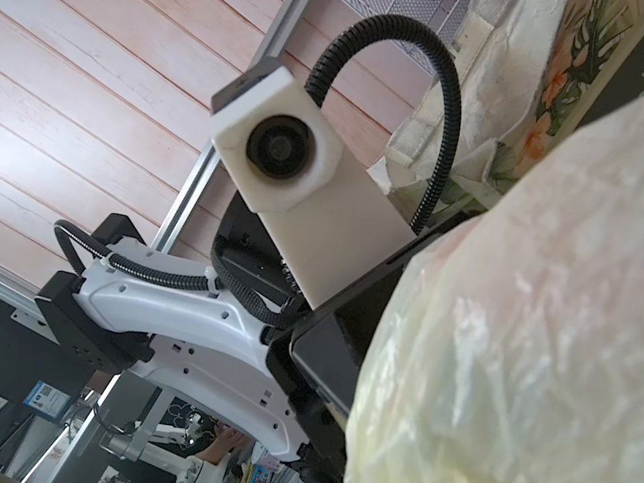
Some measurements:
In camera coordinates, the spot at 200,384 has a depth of 45.6cm.
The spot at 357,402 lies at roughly 8.8cm from the camera.
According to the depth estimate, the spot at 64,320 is 38.6cm from the camera.
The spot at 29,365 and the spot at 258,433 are 71.6cm apart.
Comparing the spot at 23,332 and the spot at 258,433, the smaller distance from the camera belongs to the spot at 258,433.
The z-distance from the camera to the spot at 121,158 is 79.4cm.
